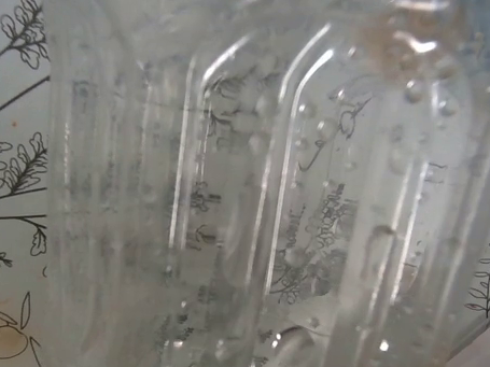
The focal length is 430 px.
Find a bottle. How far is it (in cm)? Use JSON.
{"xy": [280, 153], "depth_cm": 9.7}
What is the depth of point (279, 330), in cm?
11.2
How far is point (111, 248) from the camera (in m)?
0.097
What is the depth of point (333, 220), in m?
0.105
